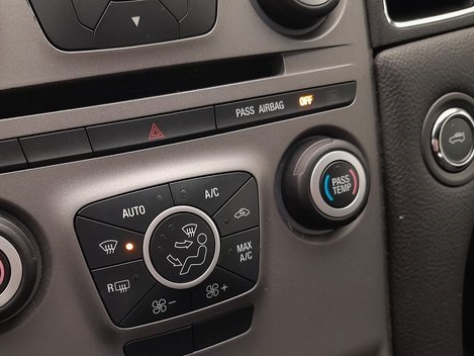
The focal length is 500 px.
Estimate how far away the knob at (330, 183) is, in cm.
23.7
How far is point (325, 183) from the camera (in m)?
0.229
